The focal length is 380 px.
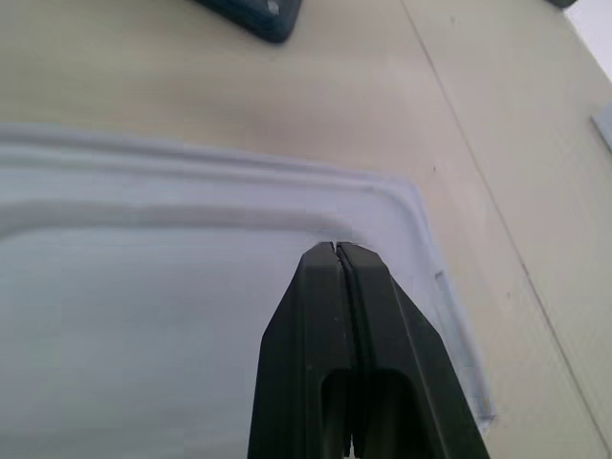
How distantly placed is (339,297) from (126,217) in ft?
0.274

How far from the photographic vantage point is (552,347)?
0.208m

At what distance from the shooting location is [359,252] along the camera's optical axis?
0.276 feet

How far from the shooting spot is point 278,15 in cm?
19.4

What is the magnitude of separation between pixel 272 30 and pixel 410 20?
0.158 meters

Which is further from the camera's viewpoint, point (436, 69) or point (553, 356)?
point (436, 69)

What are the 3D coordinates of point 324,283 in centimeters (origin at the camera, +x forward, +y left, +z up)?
(7.2, -0.5, -1.0)

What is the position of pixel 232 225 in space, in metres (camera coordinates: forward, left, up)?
(0.134, 0.024, 0.001)

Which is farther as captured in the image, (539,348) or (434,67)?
(434,67)

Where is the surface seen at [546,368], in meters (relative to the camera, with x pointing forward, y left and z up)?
(0.198, -0.130, -0.074)

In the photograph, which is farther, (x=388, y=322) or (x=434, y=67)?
(x=434, y=67)

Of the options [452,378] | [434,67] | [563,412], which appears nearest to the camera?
[452,378]

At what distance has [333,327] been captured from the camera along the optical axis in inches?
2.45

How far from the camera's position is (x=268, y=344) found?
66 mm

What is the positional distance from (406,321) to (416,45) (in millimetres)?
274

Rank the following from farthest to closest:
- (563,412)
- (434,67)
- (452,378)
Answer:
(434,67) → (563,412) → (452,378)

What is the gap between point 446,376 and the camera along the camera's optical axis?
59mm

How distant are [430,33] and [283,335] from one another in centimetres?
31.4

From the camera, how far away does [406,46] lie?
0.275 metres

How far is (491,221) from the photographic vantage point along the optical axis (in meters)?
0.233

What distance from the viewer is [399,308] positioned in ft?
0.221
